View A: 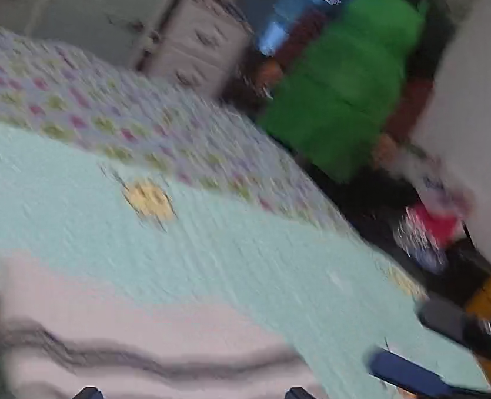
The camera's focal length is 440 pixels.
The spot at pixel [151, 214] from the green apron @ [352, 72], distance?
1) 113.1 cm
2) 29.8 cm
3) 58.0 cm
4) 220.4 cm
1)

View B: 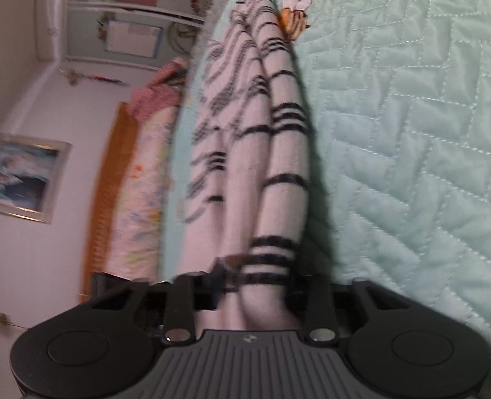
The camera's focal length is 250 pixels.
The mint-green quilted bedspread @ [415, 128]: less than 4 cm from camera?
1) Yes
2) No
2)

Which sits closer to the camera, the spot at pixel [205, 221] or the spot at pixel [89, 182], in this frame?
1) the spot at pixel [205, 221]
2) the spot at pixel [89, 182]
1)

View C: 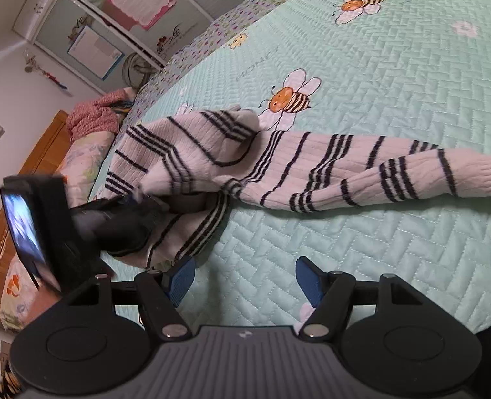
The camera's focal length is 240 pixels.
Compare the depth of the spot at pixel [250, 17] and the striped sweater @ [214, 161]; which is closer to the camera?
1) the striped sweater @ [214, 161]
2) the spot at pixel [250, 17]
1)

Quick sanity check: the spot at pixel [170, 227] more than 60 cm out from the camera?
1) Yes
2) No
2)

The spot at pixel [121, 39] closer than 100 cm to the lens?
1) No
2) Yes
1)

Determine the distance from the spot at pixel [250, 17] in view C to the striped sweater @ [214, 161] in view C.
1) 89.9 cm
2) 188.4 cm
1)

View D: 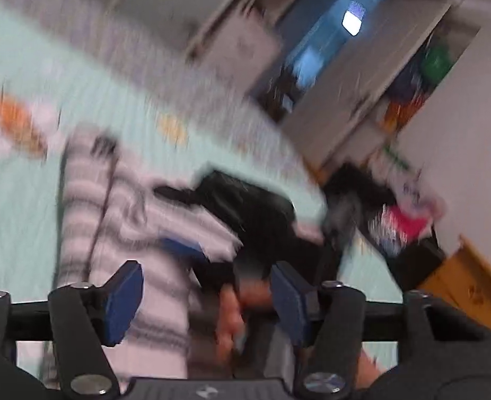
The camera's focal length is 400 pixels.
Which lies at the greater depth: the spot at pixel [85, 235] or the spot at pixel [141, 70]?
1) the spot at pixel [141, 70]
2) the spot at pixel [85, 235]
1)

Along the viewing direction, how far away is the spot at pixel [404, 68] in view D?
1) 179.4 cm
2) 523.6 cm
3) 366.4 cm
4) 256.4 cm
4)

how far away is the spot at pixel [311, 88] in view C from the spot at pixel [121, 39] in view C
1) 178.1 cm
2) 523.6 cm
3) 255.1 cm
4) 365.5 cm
3)

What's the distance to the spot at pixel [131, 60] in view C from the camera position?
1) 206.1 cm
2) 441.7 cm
1)

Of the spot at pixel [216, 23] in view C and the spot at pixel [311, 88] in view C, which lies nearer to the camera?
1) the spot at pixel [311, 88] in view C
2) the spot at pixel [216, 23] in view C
1)

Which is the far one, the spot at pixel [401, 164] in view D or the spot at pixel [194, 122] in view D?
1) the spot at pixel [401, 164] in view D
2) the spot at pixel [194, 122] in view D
1)

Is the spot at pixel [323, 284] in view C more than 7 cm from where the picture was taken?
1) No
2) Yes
2)

